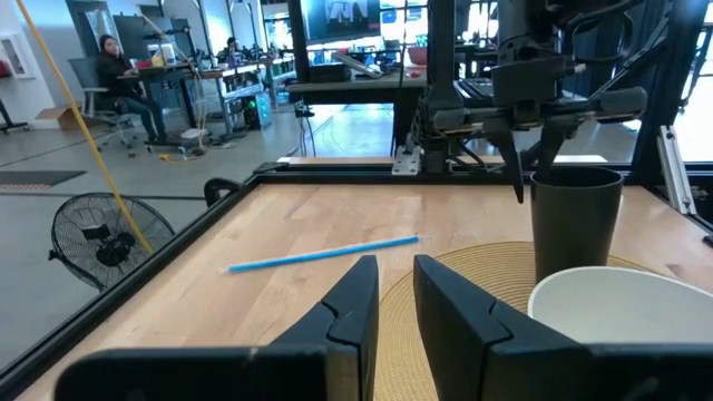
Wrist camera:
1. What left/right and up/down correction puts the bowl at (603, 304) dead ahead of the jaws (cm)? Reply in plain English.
Go 19.9 cm right and 13.1 cm down.
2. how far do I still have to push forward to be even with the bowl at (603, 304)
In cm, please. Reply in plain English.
16.4 cm along the approach axis.
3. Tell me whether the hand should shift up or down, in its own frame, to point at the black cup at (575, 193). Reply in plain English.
Move the gripper down.
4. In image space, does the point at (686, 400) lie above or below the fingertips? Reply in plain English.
The point at (686, 400) appears below the fingertips in the shot.
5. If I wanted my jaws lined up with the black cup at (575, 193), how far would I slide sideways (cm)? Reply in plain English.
17.6 cm right, approximately.
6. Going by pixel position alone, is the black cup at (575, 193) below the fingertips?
No.
